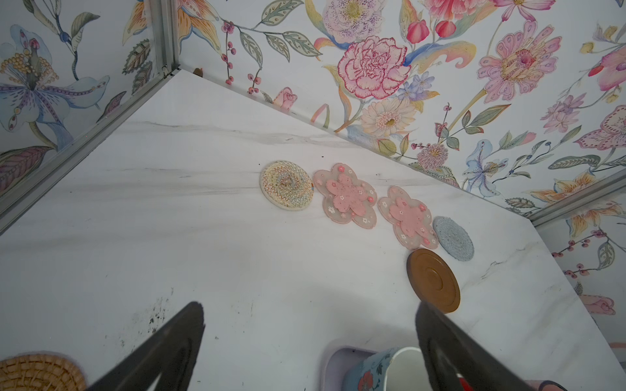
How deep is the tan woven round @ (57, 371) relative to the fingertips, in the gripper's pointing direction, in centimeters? Roughly 4.6 centimeters.
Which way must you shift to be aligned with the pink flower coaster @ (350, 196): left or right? Right.
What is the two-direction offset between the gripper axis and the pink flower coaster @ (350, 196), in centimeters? Right 9.1 centimeters / down 12.9 centimeters.
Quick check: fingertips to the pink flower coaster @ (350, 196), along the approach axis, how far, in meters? Roughly 0.344 meters.
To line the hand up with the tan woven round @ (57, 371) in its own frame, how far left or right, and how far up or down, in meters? Left 0.219 meters / down 0.131 meters.
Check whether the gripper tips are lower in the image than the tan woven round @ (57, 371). No.
